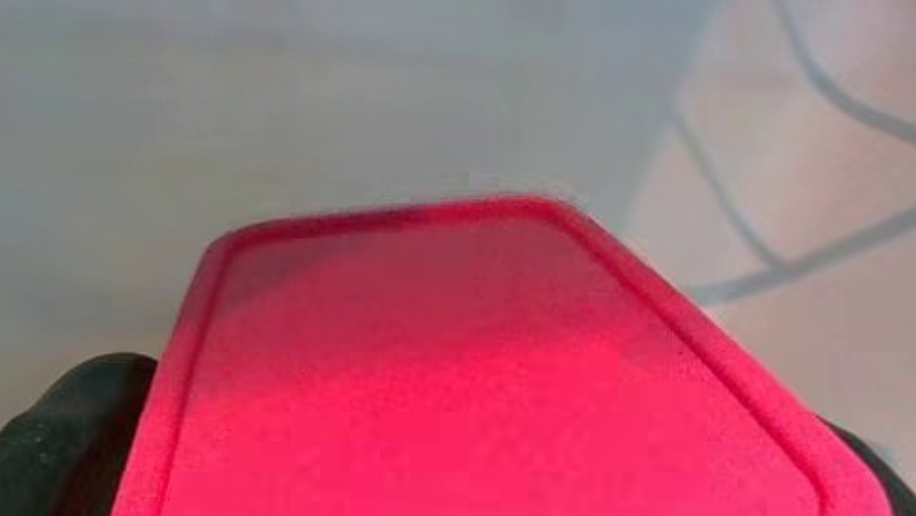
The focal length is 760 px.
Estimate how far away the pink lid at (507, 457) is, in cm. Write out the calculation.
True span: about 5.9 cm
Edge pixels: (116, 503), (818, 421)
Span in pixels = sqrt((818 - 116)^2 + (503 - 421)^2) = 707 px
Depth = focal length * true span / span in pixels = 760 * 5.9 / 707 = 6.3 cm
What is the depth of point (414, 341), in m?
0.077
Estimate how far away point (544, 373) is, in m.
0.072
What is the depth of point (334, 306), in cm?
8.5
